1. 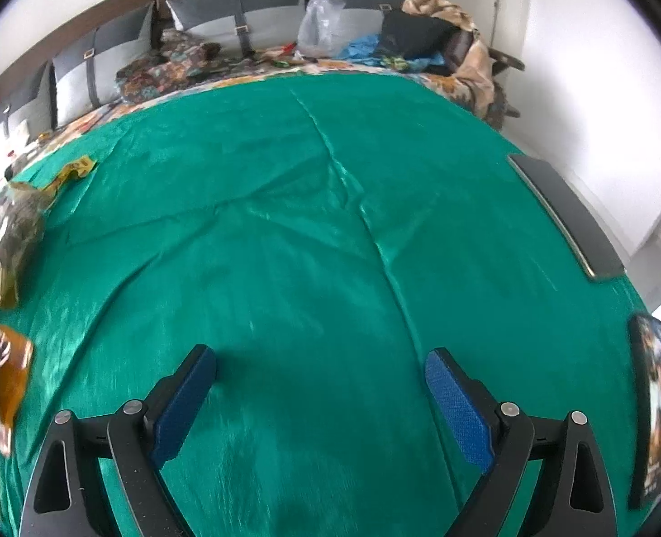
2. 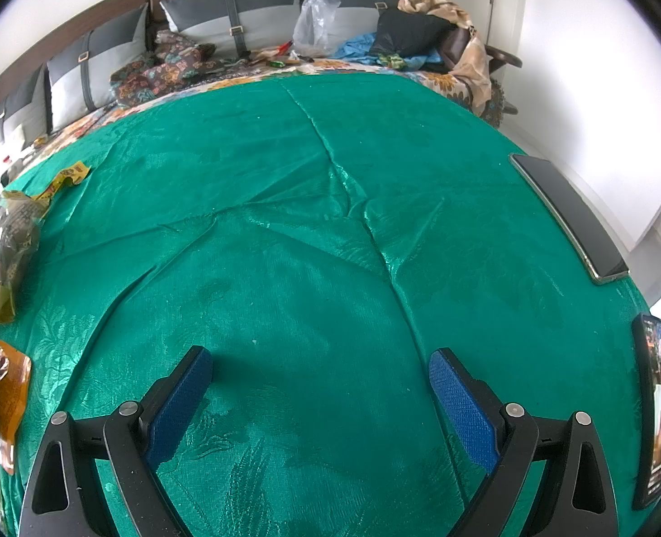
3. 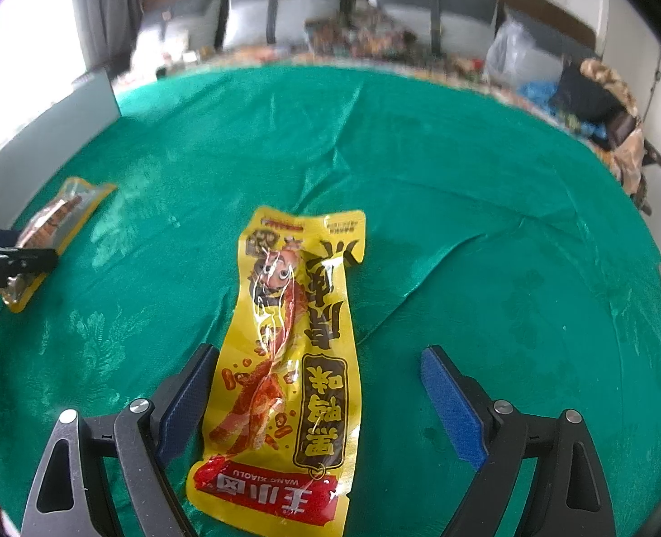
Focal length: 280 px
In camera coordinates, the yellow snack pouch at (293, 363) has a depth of 10 centimeters.
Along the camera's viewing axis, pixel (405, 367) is 11 centimeters out.
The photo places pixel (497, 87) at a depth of 69 centimeters.
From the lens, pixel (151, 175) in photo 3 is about 20 centimeters away.
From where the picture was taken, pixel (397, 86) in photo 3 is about 33 centimeters away.
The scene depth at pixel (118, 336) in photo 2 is 11 centimeters.
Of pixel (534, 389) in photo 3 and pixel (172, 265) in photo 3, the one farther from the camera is pixel (172, 265) in photo 3.
